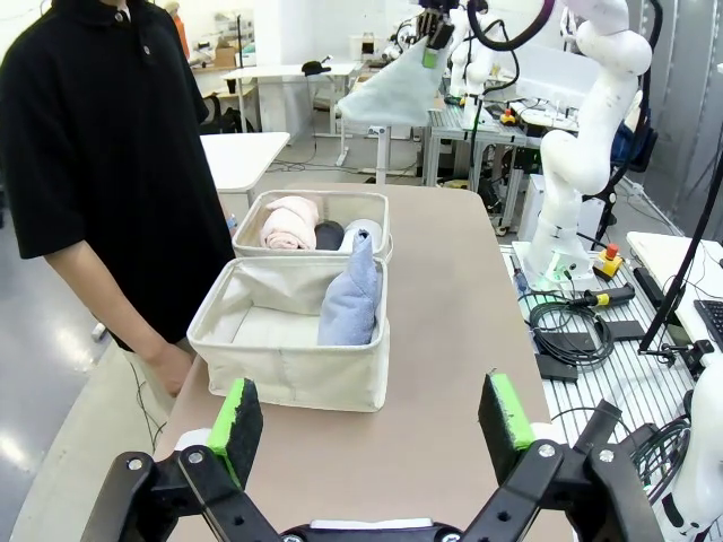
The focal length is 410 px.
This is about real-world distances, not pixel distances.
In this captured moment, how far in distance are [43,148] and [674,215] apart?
13.843ft

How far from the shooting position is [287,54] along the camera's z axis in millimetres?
3500

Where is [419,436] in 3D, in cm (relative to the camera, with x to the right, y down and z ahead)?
(8.7, 23.3, 55.9)

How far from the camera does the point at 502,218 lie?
8.856 feet

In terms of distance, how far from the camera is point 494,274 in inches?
34.27

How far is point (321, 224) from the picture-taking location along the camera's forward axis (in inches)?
35.62

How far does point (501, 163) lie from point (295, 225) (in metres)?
2.530

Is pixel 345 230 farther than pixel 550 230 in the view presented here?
No

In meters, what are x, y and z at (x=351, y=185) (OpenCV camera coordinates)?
(-0.024, -0.272, 1.215)

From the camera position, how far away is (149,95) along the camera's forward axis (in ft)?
1.813

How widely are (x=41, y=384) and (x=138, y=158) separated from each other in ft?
5.931

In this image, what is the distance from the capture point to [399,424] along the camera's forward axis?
57.6cm

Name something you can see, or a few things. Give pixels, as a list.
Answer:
- white towel (375, 228)

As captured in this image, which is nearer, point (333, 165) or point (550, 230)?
point (550, 230)

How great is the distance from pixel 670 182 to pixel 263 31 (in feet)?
13.299

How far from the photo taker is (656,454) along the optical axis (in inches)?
23.89

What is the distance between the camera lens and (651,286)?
3.304 feet

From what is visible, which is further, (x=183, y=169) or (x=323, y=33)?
(x=323, y=33)
